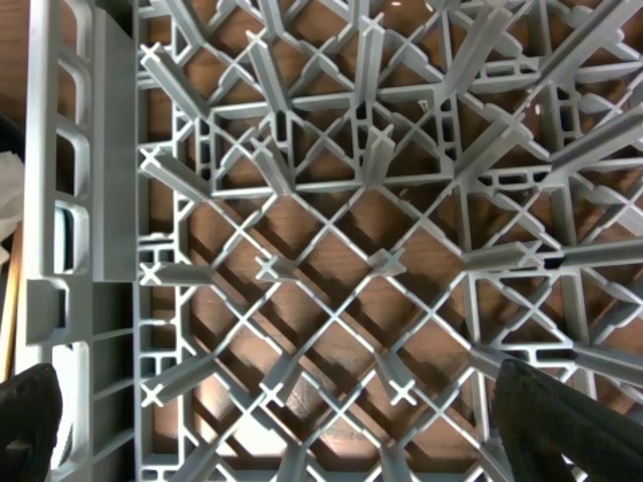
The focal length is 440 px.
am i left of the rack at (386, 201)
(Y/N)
Y.
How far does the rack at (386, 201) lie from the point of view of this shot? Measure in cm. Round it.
27cm.
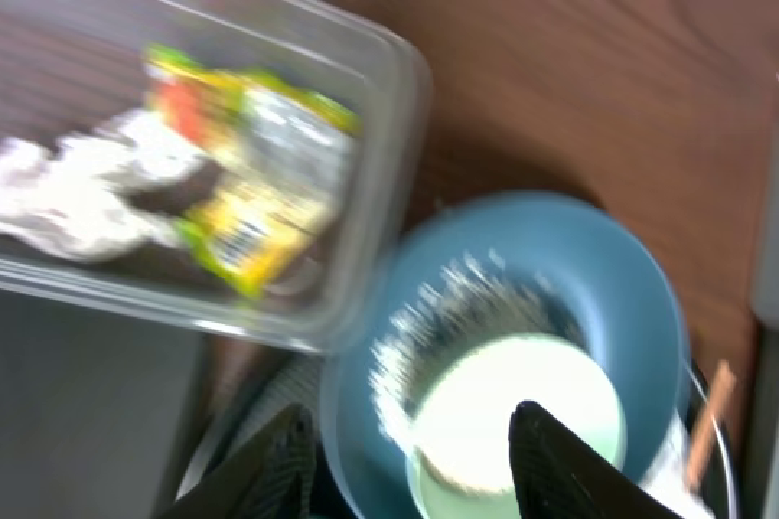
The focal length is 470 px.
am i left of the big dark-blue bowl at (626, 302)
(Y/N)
Y.
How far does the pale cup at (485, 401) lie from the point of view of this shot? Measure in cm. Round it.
25cm.
